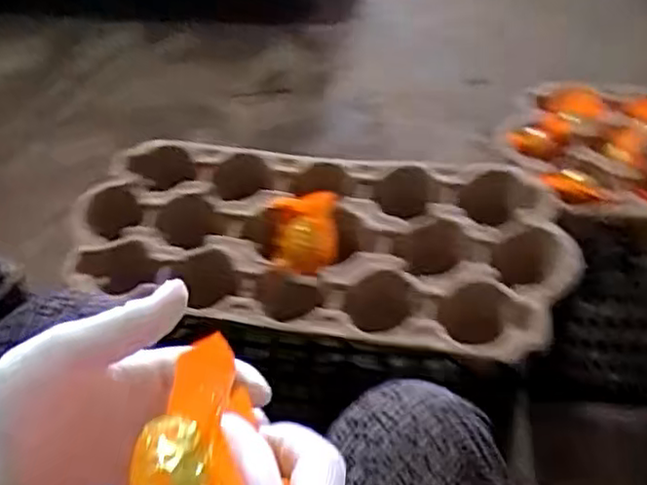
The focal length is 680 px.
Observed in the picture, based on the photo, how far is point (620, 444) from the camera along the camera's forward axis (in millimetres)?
900

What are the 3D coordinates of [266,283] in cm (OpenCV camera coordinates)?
(-5.8, 4.3, 70.6)

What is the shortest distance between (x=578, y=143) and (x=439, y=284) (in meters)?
0.26

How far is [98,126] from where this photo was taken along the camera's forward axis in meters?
1.62

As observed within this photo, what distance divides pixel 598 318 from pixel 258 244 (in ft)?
1.35

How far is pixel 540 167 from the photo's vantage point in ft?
2.44

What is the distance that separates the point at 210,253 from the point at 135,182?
0.14 m

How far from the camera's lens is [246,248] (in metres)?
0.71

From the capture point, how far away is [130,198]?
2.495ft

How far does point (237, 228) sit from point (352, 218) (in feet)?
0.43

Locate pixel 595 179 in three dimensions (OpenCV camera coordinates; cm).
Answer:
(29.3, -6.8, 71.9)

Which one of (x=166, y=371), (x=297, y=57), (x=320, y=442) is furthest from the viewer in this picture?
(x=297, y=57)

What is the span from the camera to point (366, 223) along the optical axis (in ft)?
2.29

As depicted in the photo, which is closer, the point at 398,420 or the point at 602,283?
the point at 398,420

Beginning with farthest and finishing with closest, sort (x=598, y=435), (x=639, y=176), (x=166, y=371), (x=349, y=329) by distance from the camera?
(x=598, y=435)
(x=639, y=176)
(x=349, y=329)
(x=166, y=371)

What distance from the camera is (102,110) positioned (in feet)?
5.29

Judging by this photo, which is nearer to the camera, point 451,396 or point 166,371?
point 166,371

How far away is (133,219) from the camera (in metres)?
0.76

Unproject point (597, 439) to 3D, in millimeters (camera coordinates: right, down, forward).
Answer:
(370, 267, 902)

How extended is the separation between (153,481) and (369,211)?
45.3cm

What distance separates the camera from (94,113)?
1628 millimetres

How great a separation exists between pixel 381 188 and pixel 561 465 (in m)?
0.49

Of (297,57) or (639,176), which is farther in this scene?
(297,57)
